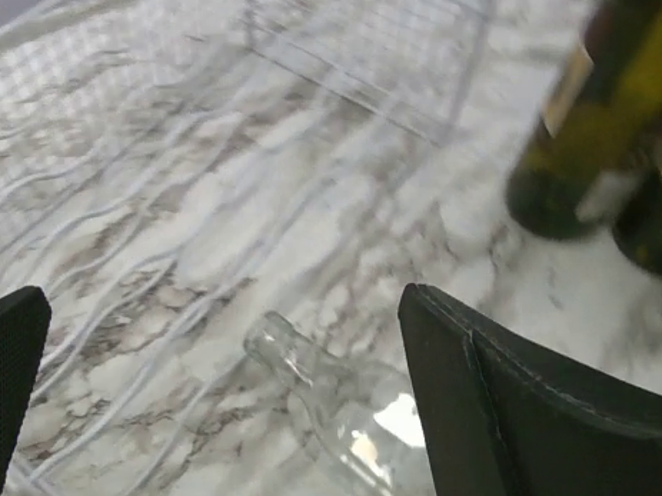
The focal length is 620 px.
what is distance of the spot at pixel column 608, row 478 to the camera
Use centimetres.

I'd say 7.2 centimetres.

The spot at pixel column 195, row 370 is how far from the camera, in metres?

Maybe 0.381 metres.

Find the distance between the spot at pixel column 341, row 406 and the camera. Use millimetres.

Looks like 378 millimetres.

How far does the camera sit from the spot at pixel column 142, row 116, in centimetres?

The camera is 49.2 centimetres from the spot at pixel column 142, row 116.

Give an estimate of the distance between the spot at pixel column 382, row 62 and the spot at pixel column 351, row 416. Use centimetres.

Estimated: 32.0 centimetres.

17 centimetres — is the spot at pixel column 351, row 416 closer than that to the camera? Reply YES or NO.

NO

